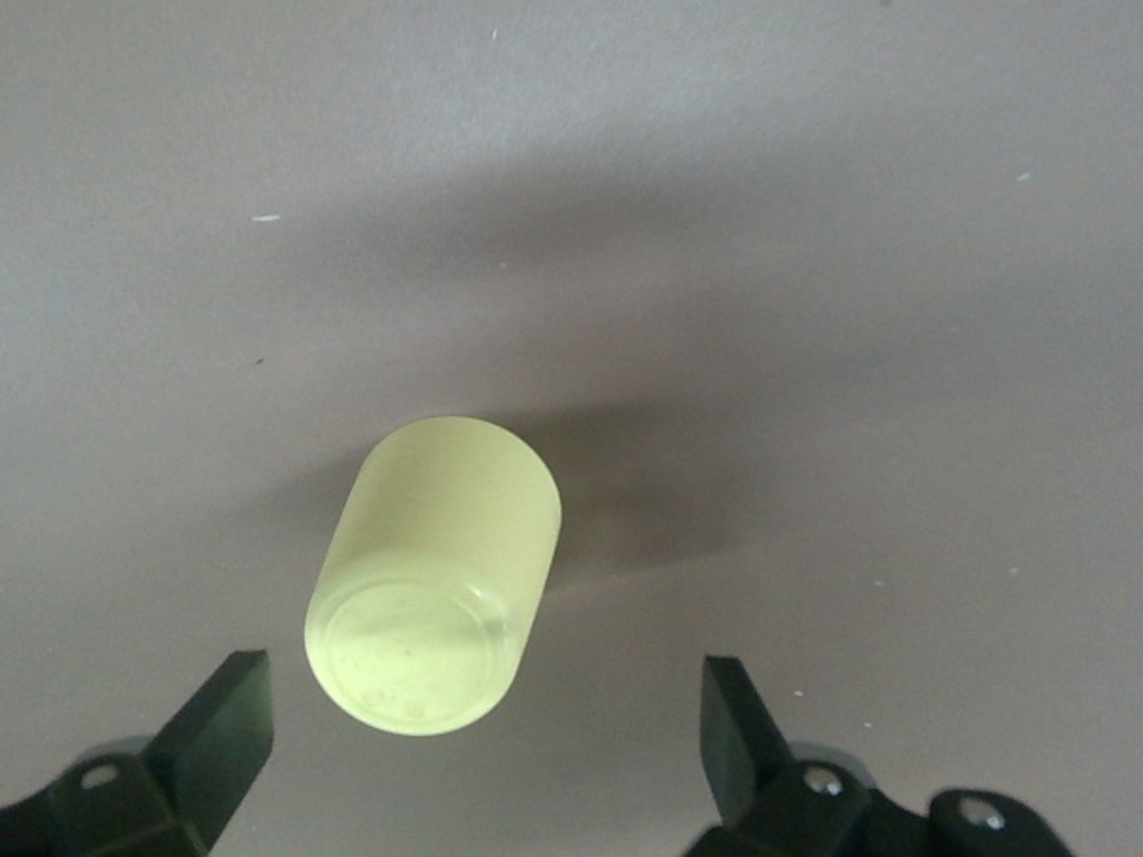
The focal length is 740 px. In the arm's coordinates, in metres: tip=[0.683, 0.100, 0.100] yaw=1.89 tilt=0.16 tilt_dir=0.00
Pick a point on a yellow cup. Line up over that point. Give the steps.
Yellow cup: at (439, 583)
Spot straight below the gripper: (502, 621)
Error right in the picture ≈ -0.014 m
Error up in the picture ≈ 0.011 m
Picture right, in the arm's axes = (cos(yaw), sin(yaw)) = (cos(1.89), sin(1.89)) = (-0.314, 0.949)
Picture up, in the arm's axes = (-sin(yaw), cos(yaw)) = (-0.949, -0.314)
Move = error right × picture right + error up × picture up = -0.014 × (-0.314, 0.949) + 0.011 × (-0.949, -0.314) = (-0.006, -0.017) m
Target = tip + move = (0.683, 0.100) + (-0.006, -0.017) = (0.677, 0.083) m
Length of the move = √((-0.006)² + (-0.017)²) = 0.018 m
Already lined up (within 0.02 m)? 0.018 < 0.02, so yes
